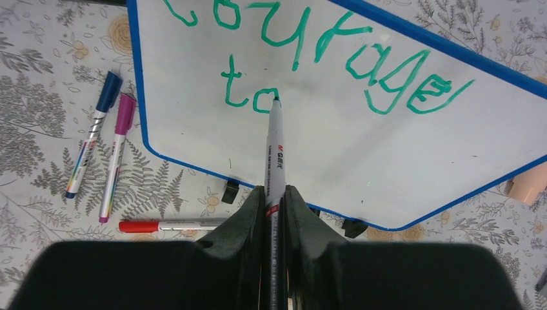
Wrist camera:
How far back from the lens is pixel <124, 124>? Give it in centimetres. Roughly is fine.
Looks like 29cm.
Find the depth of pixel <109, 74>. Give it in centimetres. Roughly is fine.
It's 28cm away.
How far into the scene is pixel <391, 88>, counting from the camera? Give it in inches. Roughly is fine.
Looks like 7in.
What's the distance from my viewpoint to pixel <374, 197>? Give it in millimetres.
I'd estimate 279mm.
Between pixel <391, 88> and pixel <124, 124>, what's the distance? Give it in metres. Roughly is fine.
About 0.26m apart.
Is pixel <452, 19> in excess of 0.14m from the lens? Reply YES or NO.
YES.
